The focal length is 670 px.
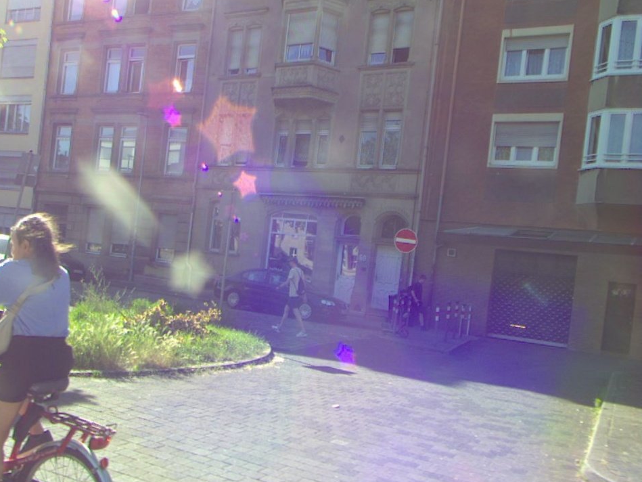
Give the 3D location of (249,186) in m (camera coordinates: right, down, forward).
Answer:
(-2.92, -2.10, 26.98)

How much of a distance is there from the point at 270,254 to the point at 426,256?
1098 cm

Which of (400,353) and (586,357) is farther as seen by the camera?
(586,357)

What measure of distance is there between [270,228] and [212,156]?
4.19 meters

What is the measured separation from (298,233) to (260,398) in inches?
947

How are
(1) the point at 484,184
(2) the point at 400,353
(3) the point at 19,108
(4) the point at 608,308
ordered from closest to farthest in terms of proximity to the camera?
(2) the point at 400,353
(4) the point at 608,308
(1) the point at 484,184
(3) the point at 19,108

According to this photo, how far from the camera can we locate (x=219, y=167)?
27.8 metres

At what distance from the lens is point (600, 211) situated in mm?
20851

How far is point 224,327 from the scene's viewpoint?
46.6 feet

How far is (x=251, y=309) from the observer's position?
24.0m

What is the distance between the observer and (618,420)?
8.81 metres

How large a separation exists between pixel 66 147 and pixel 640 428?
29312 millimetres

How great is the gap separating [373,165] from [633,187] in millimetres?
8367

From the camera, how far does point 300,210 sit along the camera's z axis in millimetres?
25880

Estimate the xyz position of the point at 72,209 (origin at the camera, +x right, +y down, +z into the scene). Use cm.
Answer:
(-1185, -146, 3099)

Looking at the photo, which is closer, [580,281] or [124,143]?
[580,281]

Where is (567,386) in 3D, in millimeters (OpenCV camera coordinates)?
(4502, 2583, 12601)

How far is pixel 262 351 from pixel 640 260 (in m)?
13.7

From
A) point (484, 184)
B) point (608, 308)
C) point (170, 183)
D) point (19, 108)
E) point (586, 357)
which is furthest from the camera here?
point (19, 108)

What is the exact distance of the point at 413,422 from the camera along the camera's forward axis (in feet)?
25.5

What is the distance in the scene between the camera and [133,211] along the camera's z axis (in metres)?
29.6

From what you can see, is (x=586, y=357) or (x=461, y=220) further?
(x=461, y=220)

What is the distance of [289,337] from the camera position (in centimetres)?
1595
